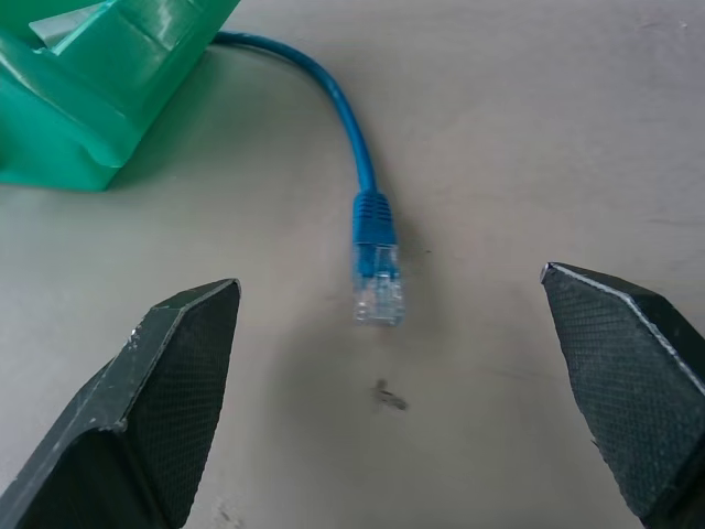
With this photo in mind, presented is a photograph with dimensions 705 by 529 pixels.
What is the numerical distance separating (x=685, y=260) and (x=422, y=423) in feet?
0.275

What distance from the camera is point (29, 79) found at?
0.103 meters

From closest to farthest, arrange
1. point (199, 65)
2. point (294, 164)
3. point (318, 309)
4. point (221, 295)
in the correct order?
point (221, 295) → point (318, 309) → point (294, 164) → point (199, 65)

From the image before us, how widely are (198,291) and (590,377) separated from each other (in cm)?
7.7

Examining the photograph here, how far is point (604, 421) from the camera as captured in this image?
76mm

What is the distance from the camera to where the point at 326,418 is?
97 mm

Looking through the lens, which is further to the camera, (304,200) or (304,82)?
(304,82)

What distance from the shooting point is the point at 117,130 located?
0.122 meters

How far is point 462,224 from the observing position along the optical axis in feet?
0.411

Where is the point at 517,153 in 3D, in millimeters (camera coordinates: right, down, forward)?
(53, -37, 141)

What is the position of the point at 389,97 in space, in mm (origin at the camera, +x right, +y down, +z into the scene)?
(13, -62, 159)

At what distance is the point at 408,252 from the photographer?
0.121m

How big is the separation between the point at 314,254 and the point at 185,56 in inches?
3.31

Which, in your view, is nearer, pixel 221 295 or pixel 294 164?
pixel 221 295

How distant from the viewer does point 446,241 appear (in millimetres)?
122

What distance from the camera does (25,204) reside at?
0.144 meters

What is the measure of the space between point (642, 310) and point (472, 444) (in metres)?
0.044

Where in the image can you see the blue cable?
[364,177]
